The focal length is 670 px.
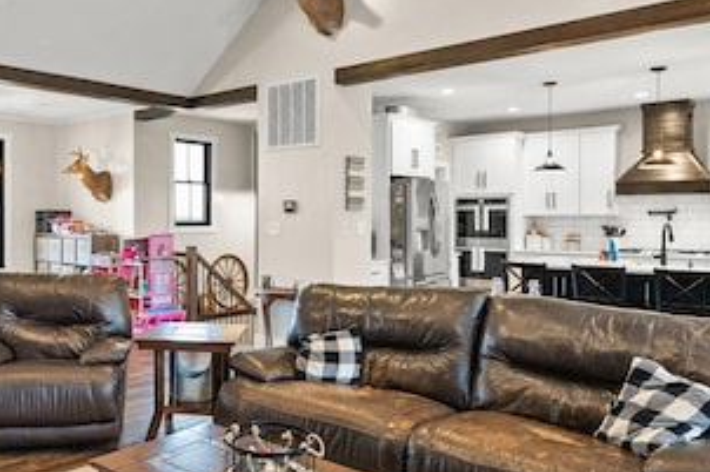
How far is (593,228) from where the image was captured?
9195mm

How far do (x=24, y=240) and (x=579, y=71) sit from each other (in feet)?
22.4

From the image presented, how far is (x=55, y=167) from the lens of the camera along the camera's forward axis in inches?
340

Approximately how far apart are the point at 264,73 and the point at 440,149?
3.96 meters

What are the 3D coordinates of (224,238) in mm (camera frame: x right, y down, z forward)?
(-1848, 30, 9085)

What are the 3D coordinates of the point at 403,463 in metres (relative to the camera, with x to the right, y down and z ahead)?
(0.17, 0.96, 2.95)

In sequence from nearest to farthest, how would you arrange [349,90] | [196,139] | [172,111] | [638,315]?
1. [638,315]
2. [349,90]
3. [172,111]
4. [196,139]

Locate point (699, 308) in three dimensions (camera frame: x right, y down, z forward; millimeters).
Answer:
(2731, 586, 6229)

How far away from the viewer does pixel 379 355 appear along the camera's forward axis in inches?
146

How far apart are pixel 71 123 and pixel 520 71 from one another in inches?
224

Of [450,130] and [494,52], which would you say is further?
[450,130]

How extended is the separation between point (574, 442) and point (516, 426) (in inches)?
9.6

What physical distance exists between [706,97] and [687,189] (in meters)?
1.01

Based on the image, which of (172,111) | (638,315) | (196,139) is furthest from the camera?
(196,139)

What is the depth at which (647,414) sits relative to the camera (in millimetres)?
2874

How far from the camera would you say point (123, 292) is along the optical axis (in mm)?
4146

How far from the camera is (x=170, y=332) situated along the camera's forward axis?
4038mm

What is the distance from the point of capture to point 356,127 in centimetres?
585

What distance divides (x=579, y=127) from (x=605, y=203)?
98 cm

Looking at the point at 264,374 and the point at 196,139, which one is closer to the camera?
the point at 264,374

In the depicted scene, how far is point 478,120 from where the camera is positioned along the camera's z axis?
9607mm

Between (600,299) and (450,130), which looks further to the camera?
(450,130)

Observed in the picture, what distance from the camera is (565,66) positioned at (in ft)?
19.4
